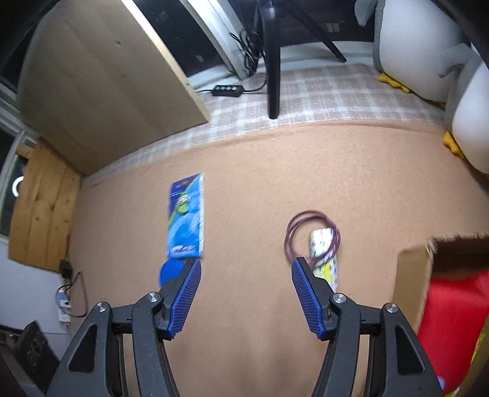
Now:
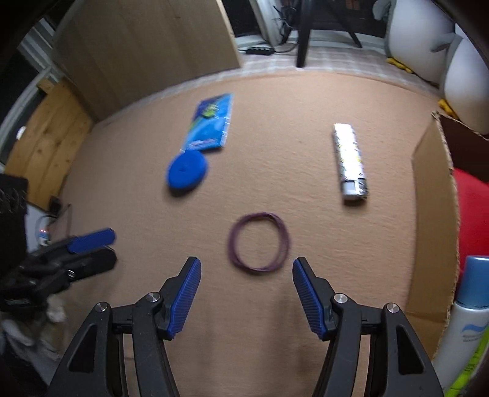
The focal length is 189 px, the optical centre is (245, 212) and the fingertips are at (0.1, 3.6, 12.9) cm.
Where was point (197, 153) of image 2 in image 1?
[179, 262]
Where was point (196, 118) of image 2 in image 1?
[171, 213]
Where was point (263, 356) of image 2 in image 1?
out of view
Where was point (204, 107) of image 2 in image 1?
[176, 198]
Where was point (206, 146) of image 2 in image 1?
[186, 253]
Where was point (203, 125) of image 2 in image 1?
[179, 224]
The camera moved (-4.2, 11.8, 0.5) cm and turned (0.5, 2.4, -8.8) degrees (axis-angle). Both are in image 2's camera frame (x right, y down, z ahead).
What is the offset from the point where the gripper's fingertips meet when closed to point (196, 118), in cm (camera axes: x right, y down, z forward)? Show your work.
Match in image 1: (171, 213)
Lens distortion: too large to triangulate
Depth: about 23.9 cm
Right of the camera: about -7.0 cm
Down from the camera: about -13.4 cm
From the fingertips = (right, down, depth) - fingertips = (-7.0, -13.4, 23.9) - (0.1, 3.6, 12.9) = (-7.1, -17.0, 11.0) cm
Would closing now pinch that exact spot? no
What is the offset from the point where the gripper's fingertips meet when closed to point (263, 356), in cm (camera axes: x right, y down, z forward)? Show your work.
Match in image 1: out of view, so can't triangulate
Depth: about 12.1 cm
Right of the camera: about 1.5 cm
Down from the camera: about 11.8 cm
From the fingertips = (right, down, depth) - fingertips = (1.5, 11.8, 12.1) - (0.1, 3.6, 12.9) = (1.4, 8.2, -0.8) cm
Would closing now pinch that exact spot? no
